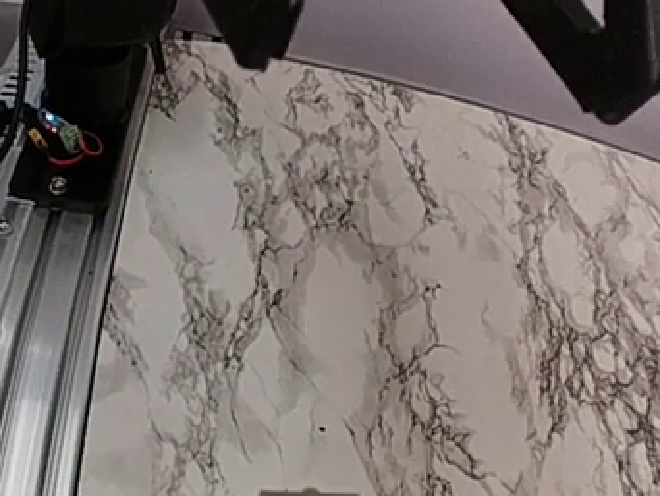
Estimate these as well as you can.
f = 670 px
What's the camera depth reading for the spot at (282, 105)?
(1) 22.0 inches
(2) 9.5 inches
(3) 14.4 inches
(1) 22.0 inches
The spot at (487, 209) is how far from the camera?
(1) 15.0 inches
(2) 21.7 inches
(2) 21.7 inches
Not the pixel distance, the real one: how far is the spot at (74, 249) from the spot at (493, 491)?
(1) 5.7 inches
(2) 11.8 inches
(2) 11.8 inches
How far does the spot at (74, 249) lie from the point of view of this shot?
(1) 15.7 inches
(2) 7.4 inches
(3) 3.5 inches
(1) 15.7 inches
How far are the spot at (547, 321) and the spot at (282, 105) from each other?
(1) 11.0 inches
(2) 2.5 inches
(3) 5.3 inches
(1) 11.0 inches
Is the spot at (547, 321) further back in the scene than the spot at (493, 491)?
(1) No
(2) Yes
(2) Yes
